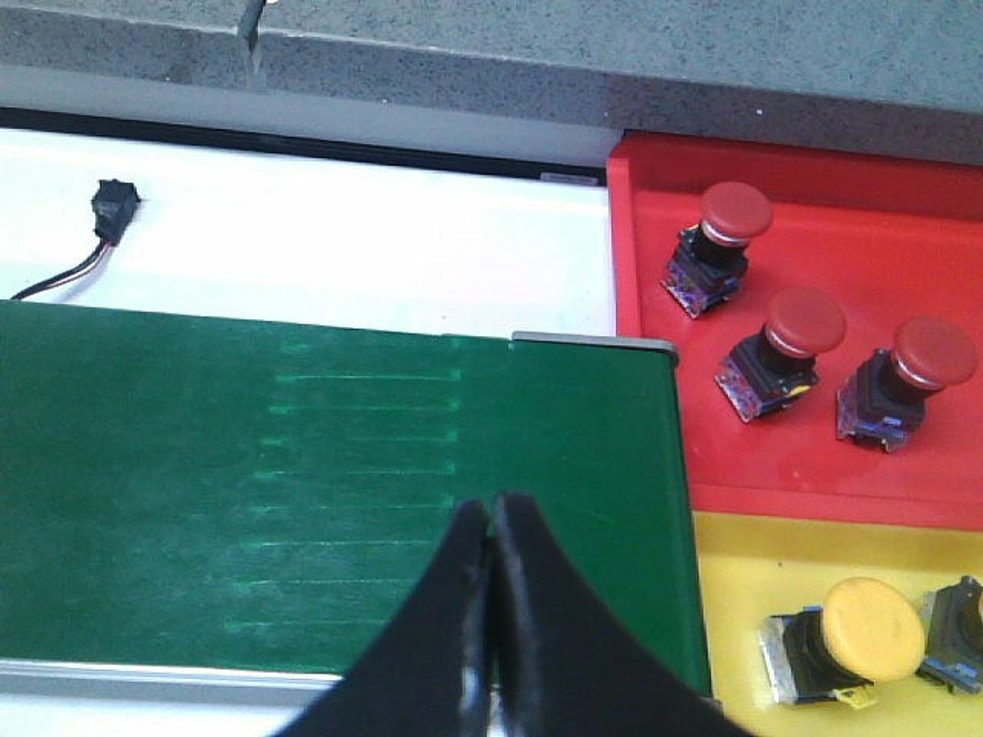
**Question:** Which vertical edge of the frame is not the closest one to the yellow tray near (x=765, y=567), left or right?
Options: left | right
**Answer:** left

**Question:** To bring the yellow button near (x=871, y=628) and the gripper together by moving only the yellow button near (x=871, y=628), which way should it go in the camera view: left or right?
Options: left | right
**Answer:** left

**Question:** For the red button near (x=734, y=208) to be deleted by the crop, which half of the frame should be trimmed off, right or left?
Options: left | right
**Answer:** right

